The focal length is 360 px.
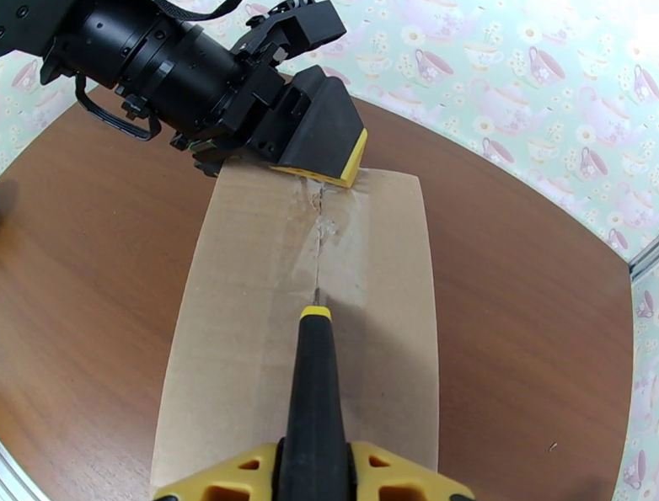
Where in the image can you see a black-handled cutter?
(313,389)

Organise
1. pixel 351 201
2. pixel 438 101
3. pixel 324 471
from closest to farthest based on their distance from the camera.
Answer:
pixel 324 471, pixel 351 201, pixel 438 101

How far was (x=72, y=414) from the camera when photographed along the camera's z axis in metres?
0.242

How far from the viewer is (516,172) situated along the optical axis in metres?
0.564

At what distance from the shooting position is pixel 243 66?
0.569 feet

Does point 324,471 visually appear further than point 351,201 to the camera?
No

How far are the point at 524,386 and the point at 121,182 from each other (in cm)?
55.5

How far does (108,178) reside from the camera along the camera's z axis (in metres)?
0.399

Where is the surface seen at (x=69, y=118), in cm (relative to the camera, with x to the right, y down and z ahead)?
(-45.9, -24.9, 46.3)

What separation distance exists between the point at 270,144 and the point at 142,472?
0.289 metres

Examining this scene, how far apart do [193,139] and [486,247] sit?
380 mm

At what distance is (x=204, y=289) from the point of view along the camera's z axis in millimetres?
162

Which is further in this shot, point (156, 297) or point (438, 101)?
point (438, 101)

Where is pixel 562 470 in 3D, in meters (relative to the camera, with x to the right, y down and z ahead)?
(0.284, 0.252, 0.281)

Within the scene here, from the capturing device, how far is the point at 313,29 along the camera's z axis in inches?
8.00

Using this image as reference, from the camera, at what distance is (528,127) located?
0.490 metres

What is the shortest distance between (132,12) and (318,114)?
0.117m

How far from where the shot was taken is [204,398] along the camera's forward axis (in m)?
0.133
